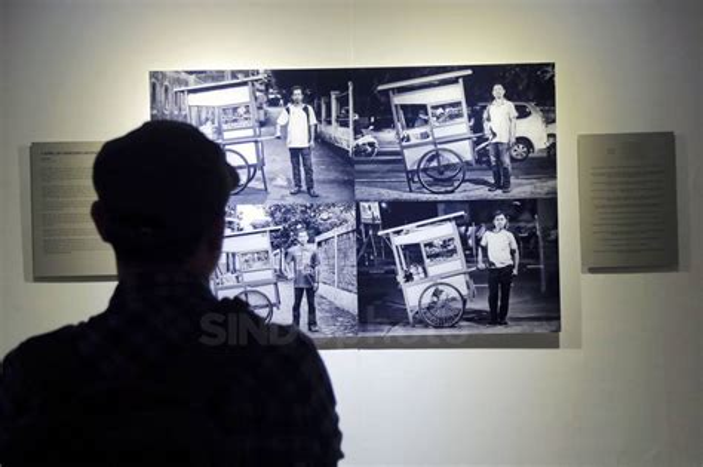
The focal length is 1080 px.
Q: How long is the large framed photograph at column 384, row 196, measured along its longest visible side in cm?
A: 156 centimetres
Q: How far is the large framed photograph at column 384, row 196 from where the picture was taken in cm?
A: 401 centimetres
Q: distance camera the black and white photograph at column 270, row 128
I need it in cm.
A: 396 centimetres
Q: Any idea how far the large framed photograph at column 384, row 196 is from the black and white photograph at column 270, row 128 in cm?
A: 49 centimetres
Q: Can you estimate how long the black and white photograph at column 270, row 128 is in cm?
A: 81 centimetres
